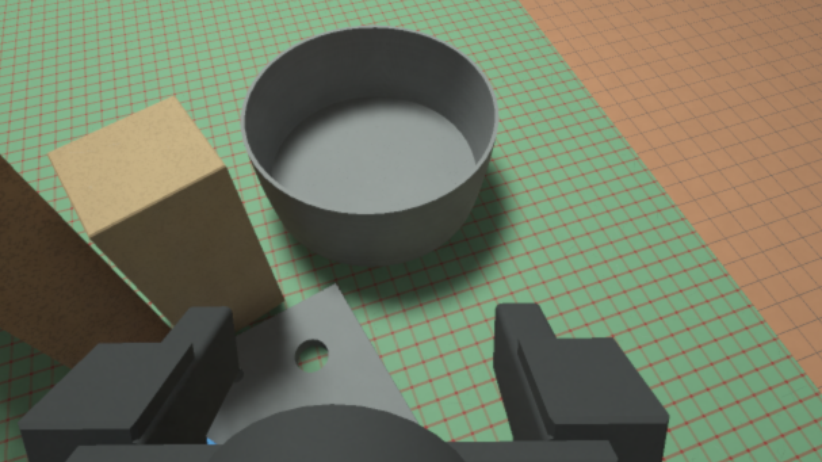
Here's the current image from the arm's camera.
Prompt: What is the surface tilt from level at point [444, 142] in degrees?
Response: 0

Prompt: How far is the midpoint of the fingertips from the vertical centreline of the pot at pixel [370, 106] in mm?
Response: 207

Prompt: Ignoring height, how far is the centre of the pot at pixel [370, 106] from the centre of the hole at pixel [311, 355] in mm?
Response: 159

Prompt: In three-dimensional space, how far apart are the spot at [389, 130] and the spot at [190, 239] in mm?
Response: 225

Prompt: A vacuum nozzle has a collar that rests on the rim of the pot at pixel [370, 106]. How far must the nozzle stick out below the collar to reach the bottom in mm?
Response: 70

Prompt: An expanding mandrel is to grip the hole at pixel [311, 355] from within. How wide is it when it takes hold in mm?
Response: 22

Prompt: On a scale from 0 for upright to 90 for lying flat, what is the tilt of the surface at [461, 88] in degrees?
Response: 3

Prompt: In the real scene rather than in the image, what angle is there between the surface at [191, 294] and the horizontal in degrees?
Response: 90

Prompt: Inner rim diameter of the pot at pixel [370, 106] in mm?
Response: 174

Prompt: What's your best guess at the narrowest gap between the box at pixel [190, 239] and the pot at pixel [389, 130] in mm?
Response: 26

